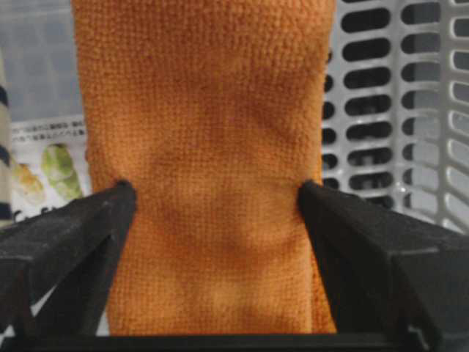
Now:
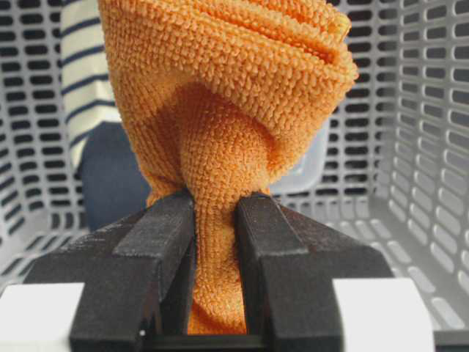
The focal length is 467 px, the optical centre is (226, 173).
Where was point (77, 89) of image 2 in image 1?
out of view
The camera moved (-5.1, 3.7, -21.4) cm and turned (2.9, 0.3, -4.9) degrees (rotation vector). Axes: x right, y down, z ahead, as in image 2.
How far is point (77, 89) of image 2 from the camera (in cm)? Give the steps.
Same point in image 1: out of view, so can't triangulate
Depth ≈ 30.8 cm
